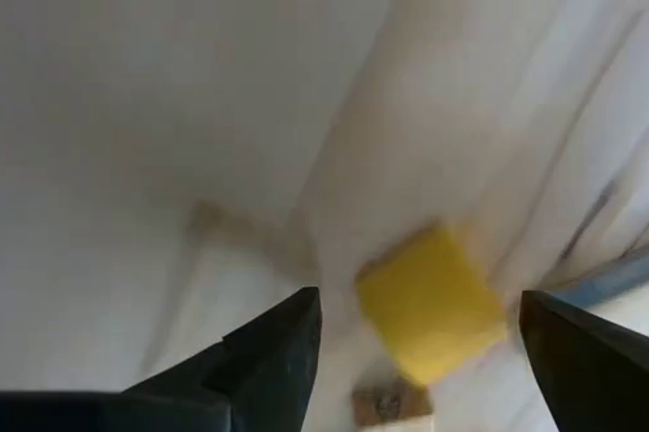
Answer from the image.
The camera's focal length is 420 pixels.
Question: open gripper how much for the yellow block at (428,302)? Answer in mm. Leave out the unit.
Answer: 30

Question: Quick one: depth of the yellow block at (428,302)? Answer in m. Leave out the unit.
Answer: 0.105

